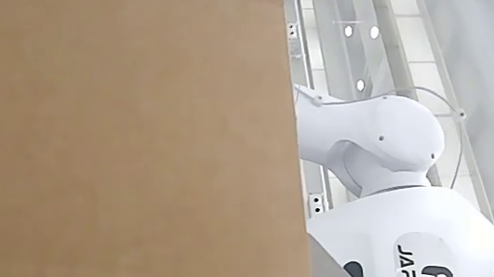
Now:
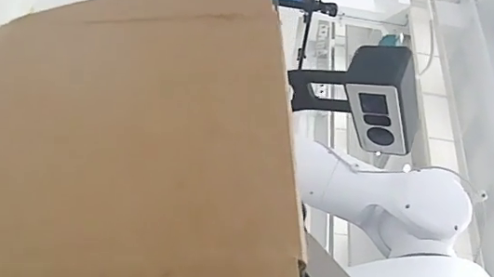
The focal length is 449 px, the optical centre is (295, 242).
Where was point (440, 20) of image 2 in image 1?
out of view
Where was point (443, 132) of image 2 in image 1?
[422, 54]
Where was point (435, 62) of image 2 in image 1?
out of view
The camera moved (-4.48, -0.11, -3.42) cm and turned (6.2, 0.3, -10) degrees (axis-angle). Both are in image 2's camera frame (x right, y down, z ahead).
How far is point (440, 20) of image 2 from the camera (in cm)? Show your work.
Same point in image 1: out of view, so can't triangulate
Depth by eye ≈ 661.7 cm
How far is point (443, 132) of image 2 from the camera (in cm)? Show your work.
Same point in image 1: (422, 54)
Lens distortion: small
Without the rotation = (422, 54) rotated by (-6.2, -0.3, 10) degrees = (440, 132)
Parallax in x = 440 − 443 = -3 px, too small to triangulate
Depth by eye ≈ 614.5 cm
